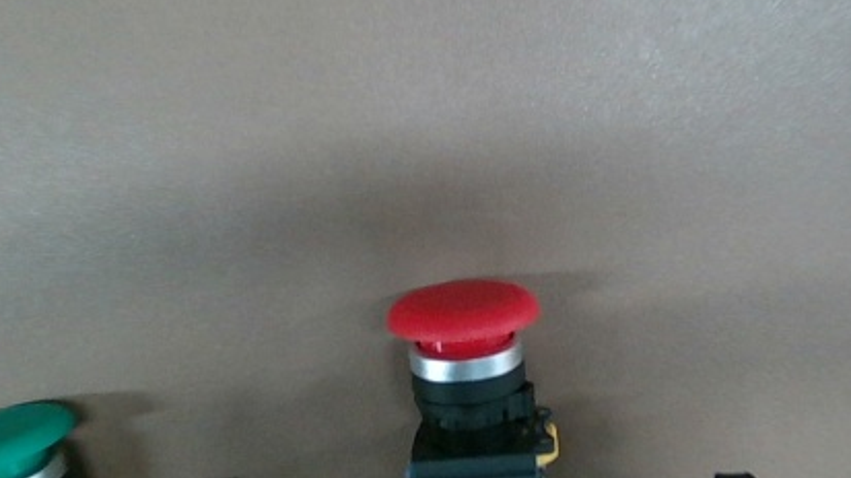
Question: Which way, right or left, would the red button @ (460,320) travel in the picture if someone kicked it straight away from the green button @ (3,446)?
Answer: Right

Question: If a robot asked for the rightmost of the red button @ (460,320) and the green button @ (3,446) picked the red button @ (460,320), did it make a mistake?
Answer: No

